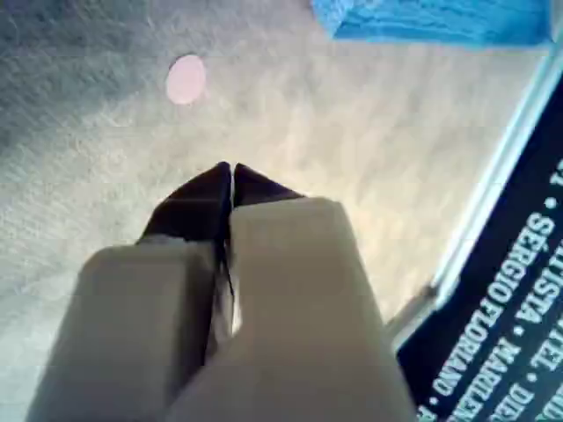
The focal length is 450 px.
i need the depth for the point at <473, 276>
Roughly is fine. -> 61 centimetres
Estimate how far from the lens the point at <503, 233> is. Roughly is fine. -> 56 centimetres
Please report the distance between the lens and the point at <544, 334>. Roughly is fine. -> 57 centimetres
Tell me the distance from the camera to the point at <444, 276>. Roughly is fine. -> 55 centimetres
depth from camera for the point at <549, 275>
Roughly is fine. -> 54 centimetres
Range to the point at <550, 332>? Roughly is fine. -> 56 centimetres
